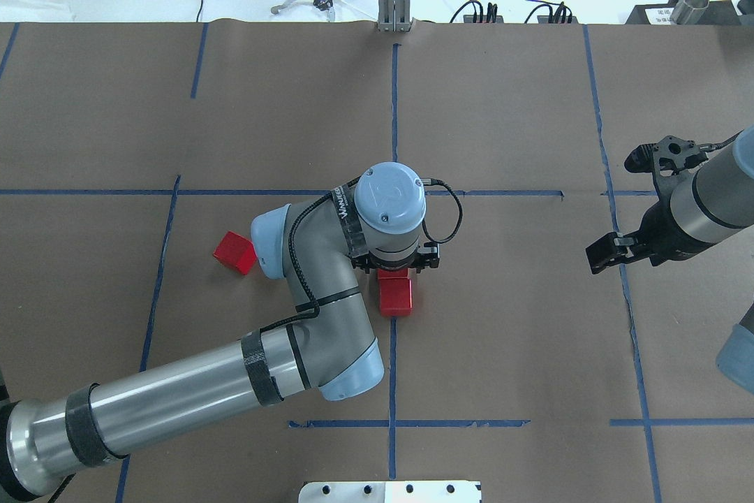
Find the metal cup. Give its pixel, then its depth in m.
(685, 12), 1.077 m
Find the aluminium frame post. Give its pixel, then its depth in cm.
(394, 15), 99.3 cm
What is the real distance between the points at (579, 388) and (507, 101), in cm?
55.6
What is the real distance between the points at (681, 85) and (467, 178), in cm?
49.0
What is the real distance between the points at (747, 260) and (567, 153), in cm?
36.2
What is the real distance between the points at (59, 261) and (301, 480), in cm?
56.3
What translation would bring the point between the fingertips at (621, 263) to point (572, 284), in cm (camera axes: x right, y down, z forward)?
-2.1, 4.1, 14.3
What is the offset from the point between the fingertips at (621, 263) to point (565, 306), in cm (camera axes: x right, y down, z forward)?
-3.7, 7.6, 12.8
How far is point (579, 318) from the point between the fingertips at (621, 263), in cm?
15.7
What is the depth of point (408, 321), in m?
0.816
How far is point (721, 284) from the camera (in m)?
0.840
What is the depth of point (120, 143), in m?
0.930
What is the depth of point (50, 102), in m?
0.962
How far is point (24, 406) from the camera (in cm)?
47.1
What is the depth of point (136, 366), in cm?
78.4
